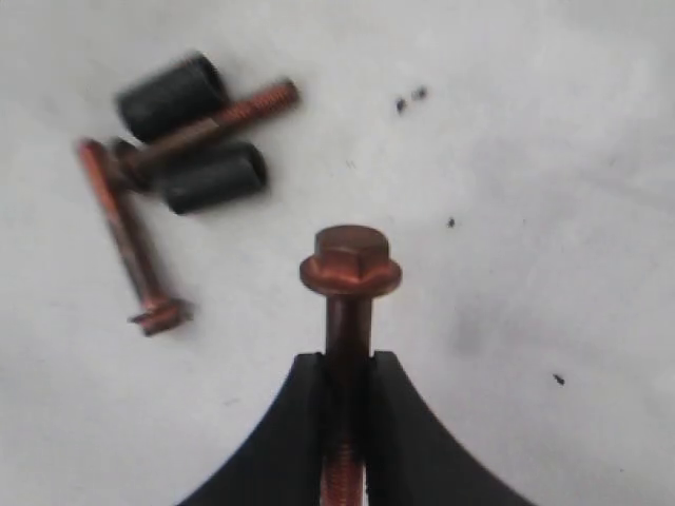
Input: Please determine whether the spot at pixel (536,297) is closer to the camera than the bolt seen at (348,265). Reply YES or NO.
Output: NO
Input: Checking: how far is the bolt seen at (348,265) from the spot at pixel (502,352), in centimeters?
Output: 11.4 cm
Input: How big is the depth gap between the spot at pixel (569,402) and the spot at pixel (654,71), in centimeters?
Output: 3.0 cm
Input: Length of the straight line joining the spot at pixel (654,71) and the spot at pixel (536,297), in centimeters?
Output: 8.1 cm
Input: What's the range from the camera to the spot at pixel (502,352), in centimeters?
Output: 19.0 cm
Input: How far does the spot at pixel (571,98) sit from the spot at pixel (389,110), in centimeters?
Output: 5.8 cm
